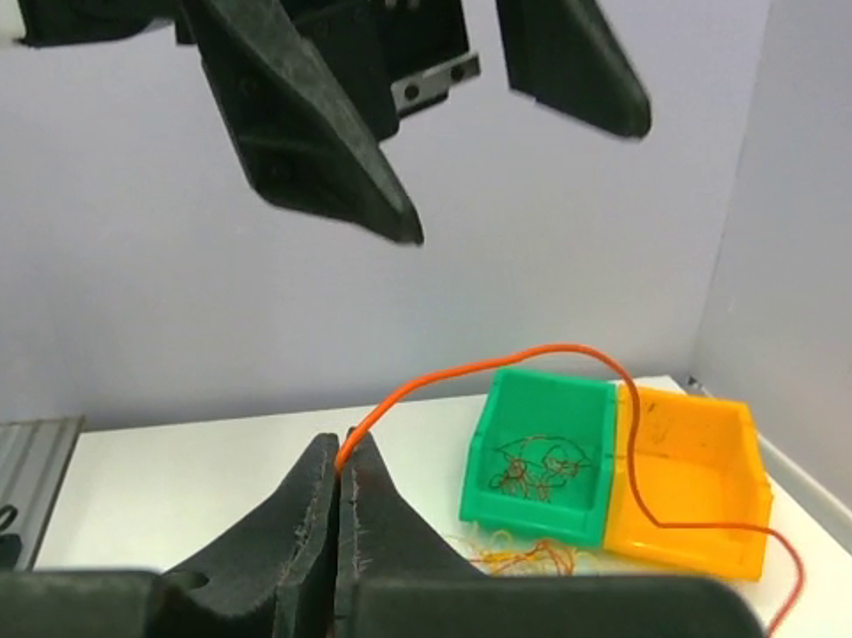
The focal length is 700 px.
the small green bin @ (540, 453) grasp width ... 4.7in
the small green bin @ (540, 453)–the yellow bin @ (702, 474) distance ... 6.2in
